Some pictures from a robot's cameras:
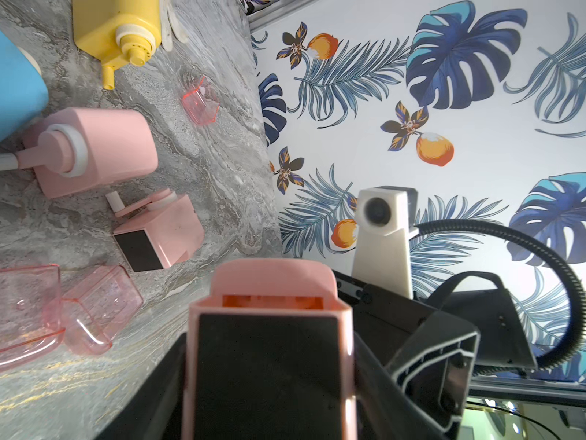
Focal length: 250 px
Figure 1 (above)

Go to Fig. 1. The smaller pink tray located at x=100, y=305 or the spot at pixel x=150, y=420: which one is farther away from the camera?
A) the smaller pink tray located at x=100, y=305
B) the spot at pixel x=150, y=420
A)
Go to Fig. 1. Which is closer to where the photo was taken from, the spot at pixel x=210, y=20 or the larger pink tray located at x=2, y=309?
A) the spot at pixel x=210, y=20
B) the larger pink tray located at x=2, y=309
B)
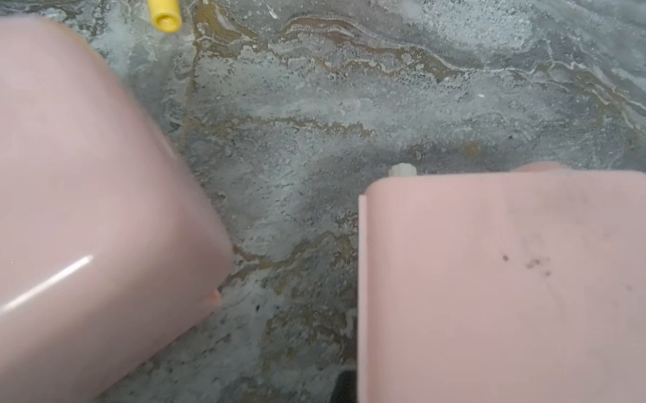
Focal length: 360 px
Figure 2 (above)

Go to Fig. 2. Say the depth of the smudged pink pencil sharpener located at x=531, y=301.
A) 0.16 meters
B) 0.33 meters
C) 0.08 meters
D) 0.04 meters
C)
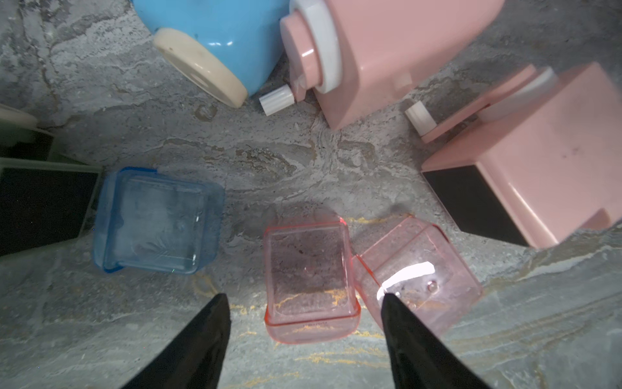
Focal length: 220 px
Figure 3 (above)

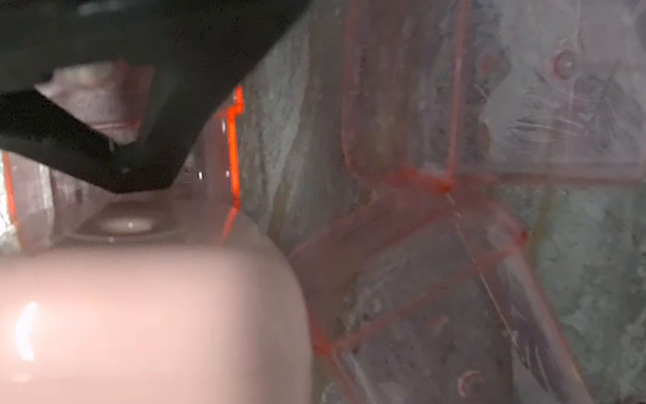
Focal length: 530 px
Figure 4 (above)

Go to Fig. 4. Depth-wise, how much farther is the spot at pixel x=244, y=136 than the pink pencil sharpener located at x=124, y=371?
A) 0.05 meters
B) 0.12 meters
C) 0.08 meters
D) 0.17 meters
C)
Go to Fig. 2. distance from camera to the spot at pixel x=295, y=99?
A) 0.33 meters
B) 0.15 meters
B)
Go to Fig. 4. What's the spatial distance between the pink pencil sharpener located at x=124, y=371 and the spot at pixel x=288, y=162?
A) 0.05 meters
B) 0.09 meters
B)
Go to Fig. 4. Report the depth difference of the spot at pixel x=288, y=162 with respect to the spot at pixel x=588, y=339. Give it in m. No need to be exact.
-0.03 meters
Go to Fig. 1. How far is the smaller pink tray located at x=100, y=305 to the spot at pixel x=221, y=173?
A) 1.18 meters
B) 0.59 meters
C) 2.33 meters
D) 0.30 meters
D)
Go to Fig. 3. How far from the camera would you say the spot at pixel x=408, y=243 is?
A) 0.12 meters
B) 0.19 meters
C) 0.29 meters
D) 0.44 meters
A)
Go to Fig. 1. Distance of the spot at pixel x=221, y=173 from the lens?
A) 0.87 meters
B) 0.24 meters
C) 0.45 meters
C)
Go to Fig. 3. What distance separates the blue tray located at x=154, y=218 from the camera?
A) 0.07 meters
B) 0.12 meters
B)
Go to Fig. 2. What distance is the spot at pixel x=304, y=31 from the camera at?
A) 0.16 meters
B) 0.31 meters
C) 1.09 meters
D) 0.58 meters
A)
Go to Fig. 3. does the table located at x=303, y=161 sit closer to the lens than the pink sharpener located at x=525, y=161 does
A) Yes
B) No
B)
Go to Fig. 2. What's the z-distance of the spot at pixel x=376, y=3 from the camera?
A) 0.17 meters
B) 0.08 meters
A)
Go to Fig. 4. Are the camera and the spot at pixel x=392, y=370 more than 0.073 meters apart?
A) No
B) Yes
B)
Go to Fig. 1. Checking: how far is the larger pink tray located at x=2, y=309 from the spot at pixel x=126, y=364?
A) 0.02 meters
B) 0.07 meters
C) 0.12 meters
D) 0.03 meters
C)
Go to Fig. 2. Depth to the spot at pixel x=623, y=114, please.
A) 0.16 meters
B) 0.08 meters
A)
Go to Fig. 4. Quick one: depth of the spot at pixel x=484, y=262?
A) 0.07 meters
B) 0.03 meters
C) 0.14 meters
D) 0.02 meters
C)
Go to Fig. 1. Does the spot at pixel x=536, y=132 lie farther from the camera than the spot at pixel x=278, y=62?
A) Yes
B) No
B)
